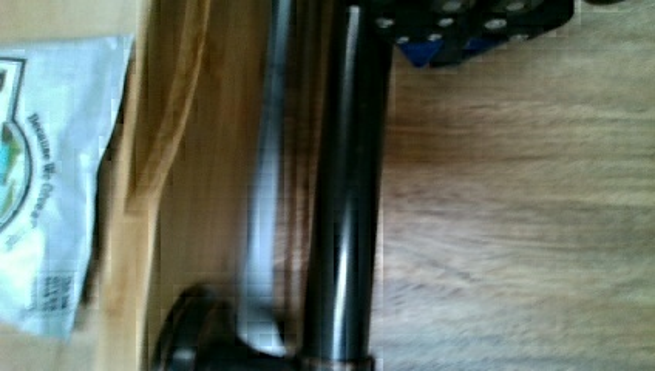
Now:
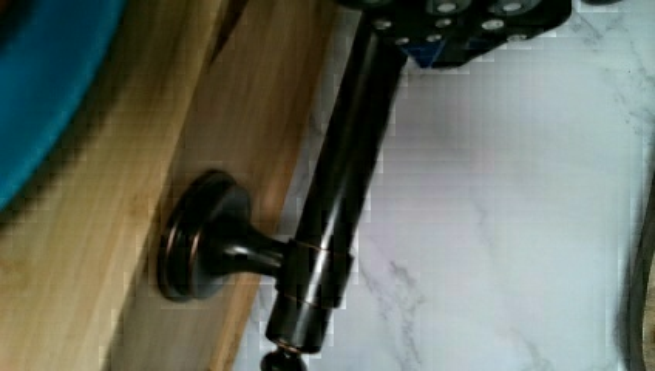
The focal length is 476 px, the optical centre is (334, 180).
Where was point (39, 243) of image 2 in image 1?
out of view
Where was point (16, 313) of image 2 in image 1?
out of view
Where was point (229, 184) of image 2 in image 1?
moved
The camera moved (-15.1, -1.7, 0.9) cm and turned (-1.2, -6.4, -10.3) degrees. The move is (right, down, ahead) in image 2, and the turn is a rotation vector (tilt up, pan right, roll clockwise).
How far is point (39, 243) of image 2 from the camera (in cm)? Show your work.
Match in image 1: out of view, so can't triangulate
Estimated depth ≈ 14.3 cm
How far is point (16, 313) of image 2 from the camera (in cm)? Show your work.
Match in image 1: out of view, so can't triangulate
Estimated depth ≈ 14.1 cm
